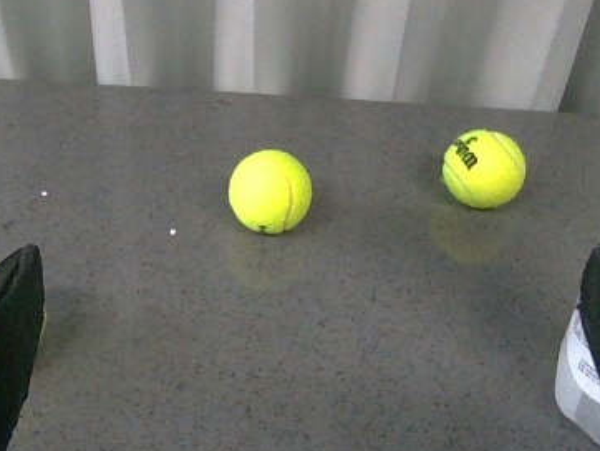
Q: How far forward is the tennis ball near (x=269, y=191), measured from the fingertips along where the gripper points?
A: Around 33.9 centimeters to go.
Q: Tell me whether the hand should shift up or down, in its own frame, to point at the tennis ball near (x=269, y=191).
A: Move down.
